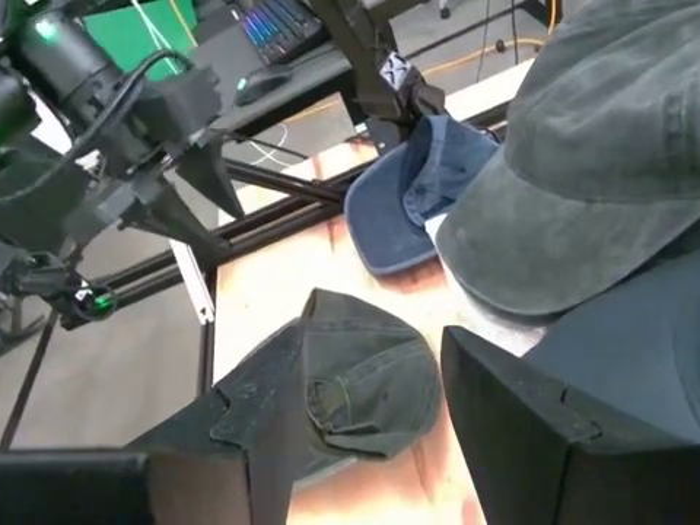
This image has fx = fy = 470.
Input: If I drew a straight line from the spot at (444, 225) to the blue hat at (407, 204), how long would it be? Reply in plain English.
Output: Approximately 11.5 inches.
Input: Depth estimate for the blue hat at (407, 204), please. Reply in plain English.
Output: About 24.8 inches.
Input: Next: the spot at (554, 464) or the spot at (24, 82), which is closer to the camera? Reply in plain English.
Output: The spot at (554, 464), by the look of it.
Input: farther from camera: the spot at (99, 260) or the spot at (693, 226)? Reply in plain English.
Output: Probably the spot at (99, 260).
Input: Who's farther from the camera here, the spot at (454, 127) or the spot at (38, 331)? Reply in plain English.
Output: The spot at (38, 331), by depth.
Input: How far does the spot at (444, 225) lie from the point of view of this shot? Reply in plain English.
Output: Looks like 13.5 inches.
